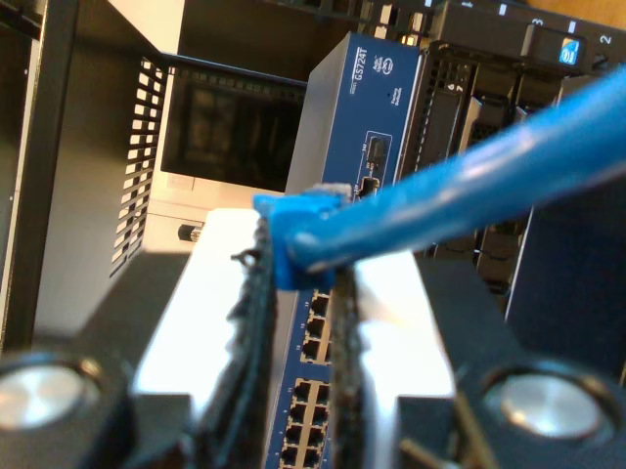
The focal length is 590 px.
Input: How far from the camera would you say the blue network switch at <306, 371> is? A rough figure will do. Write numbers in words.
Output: Fifteen inches
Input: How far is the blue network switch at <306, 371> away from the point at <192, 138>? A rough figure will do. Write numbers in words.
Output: Eighty-five inches
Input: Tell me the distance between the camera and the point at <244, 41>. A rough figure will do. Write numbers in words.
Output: Eighty-two inches
